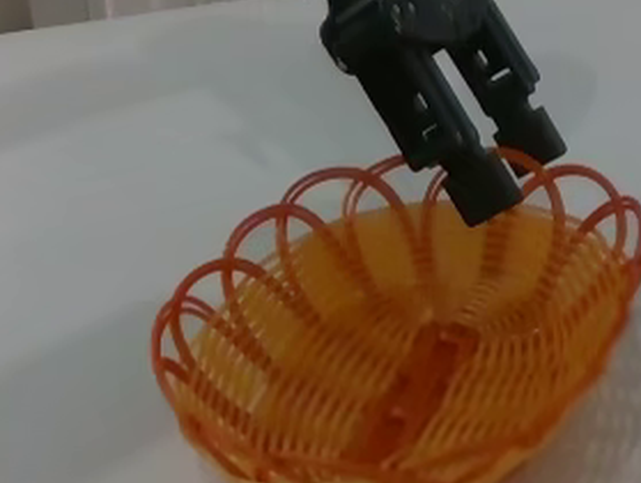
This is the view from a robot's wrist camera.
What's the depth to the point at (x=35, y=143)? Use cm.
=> 61.4
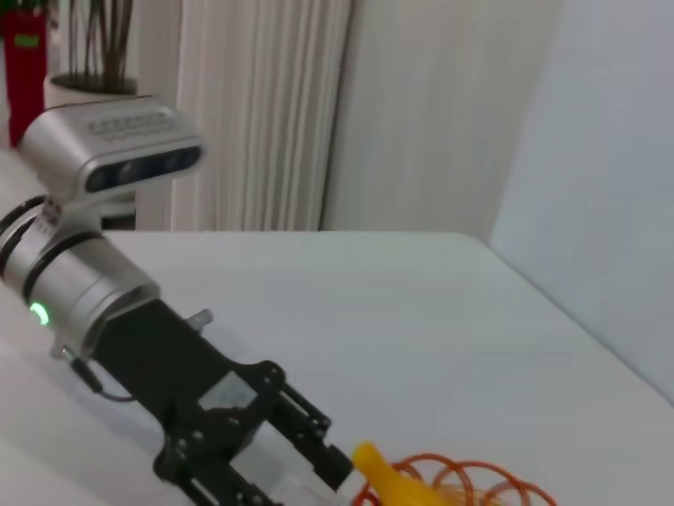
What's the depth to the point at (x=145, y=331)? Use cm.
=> 34.6
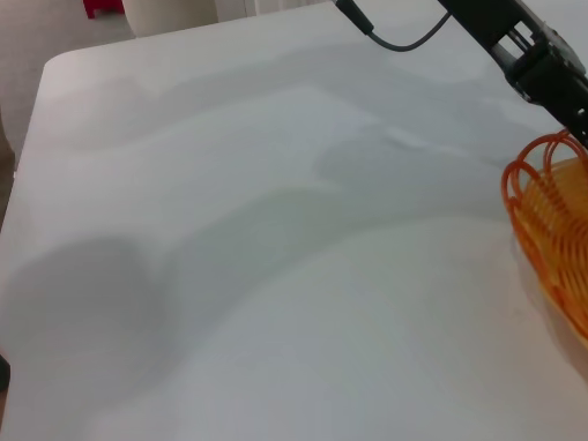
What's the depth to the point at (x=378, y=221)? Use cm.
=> 40.3
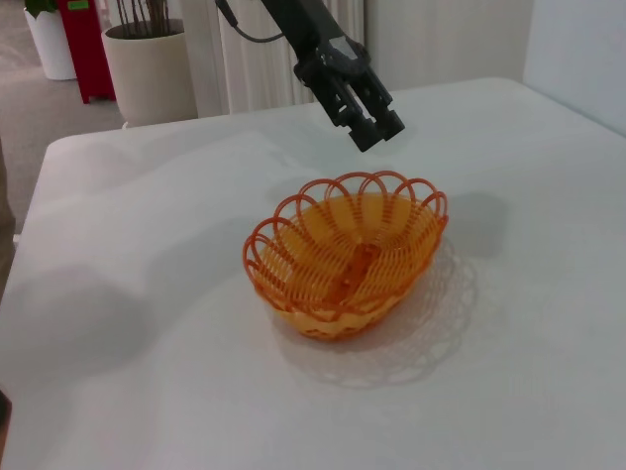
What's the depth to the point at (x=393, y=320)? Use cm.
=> 39.6
